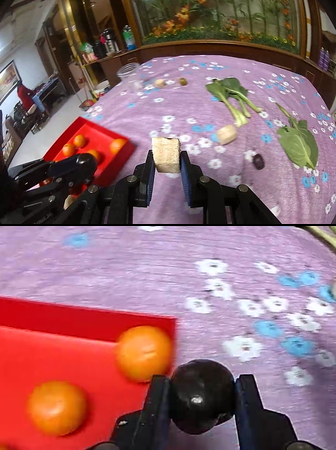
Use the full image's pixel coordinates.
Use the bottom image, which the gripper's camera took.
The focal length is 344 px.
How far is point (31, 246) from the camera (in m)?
0.307
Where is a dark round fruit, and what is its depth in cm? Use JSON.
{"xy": [203, 397], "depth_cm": 11.2}
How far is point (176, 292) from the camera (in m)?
0.287
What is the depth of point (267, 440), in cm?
8.6
